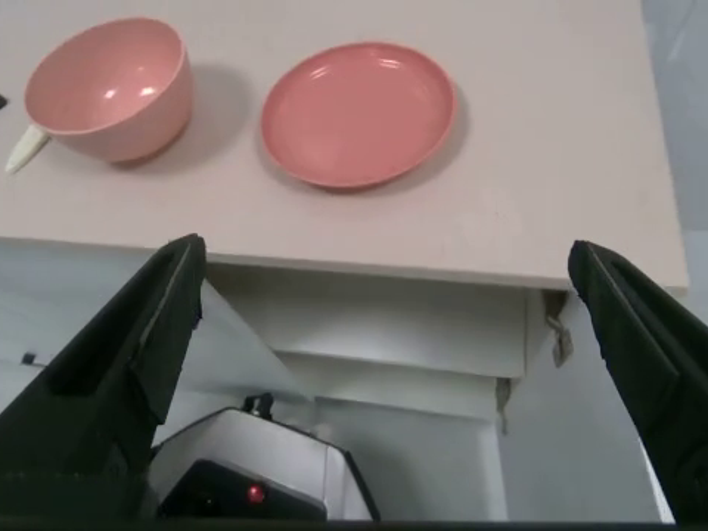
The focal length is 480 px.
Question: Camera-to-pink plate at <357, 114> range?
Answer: 433 millimetres.

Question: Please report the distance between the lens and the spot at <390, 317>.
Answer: 734 millimetres.

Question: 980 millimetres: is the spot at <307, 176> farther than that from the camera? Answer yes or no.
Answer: No.

